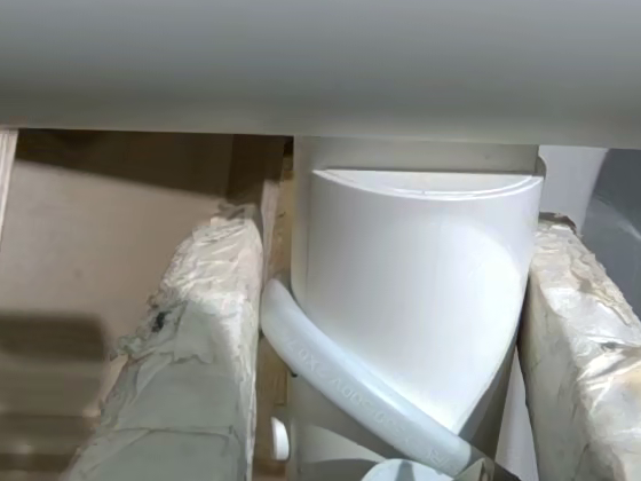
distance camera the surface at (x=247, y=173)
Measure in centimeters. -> 85.0 centimeters
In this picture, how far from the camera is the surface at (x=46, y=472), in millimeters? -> 621 millimeters
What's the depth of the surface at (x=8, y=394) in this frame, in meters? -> 0.779 meters
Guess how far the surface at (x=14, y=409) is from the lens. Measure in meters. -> 0.778 meters
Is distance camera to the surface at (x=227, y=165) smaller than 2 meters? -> Yes
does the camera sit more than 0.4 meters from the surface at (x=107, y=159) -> Yes
